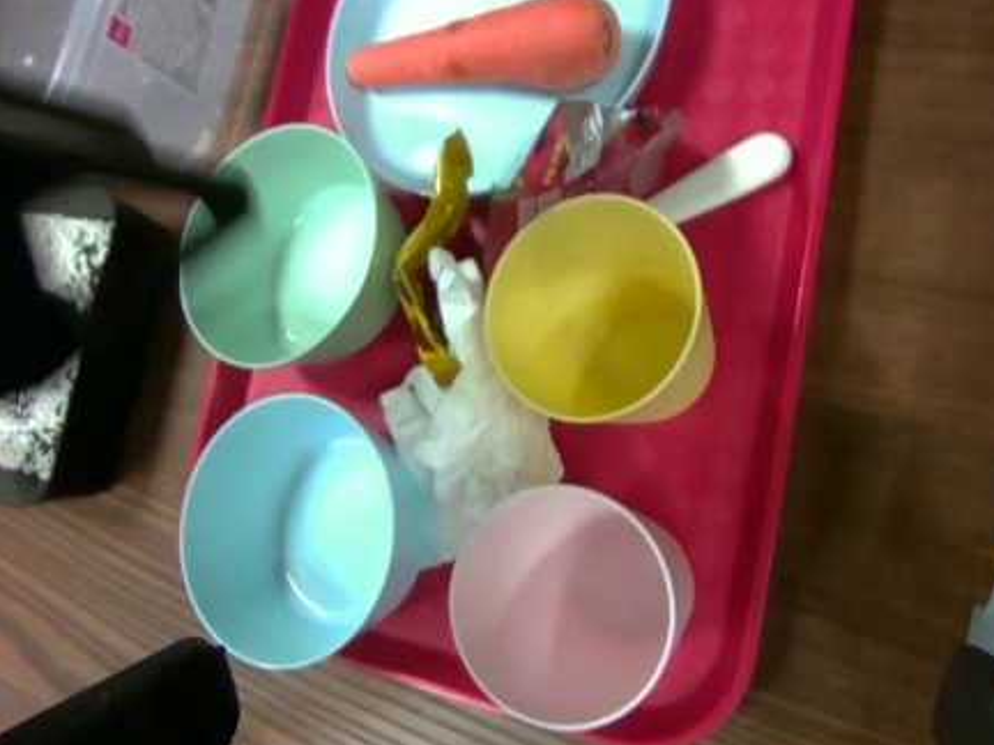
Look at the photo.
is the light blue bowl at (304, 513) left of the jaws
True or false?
true
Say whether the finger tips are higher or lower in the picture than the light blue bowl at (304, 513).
lower
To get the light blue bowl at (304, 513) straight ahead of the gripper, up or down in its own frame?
down
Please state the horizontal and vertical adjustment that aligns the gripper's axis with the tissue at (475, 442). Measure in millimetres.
left 41 millimetres / down 65 millimetres
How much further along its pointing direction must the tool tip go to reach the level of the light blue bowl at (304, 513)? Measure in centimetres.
~24.8 centimetres
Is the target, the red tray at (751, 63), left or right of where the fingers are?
right
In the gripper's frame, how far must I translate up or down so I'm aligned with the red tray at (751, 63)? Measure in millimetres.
up 73 millimetres
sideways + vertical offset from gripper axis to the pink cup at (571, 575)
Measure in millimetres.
left 3 millimetres / down 120 millimetres
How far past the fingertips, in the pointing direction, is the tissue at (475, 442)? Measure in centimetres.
~19.1 centimetres
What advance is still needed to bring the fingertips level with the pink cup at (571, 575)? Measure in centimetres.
~17.8 centimetres
